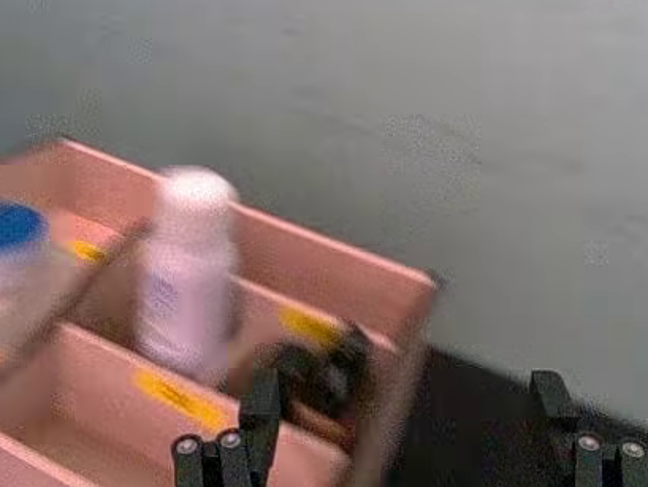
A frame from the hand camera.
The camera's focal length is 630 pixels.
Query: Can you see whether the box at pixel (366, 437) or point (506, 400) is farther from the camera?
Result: Point (506, 400)
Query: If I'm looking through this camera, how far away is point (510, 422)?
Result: ~0.464 m
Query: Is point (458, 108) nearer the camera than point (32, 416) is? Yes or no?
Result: No
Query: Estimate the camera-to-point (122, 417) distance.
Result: ~0.337 m
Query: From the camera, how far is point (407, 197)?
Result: ~0.483 m
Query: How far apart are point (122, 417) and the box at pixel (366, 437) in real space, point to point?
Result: ~0.135 m
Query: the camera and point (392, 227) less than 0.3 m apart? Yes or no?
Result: No
